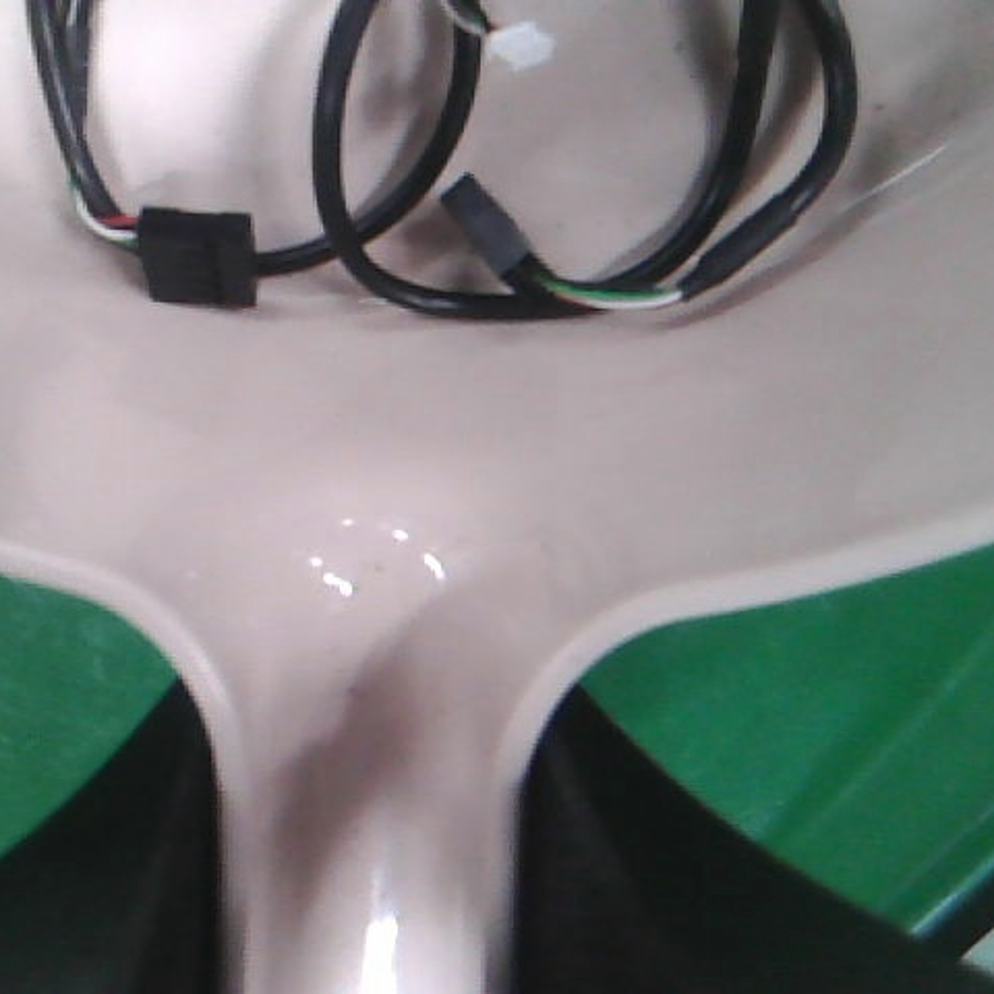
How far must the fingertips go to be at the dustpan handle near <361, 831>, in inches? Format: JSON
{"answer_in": 1.0}

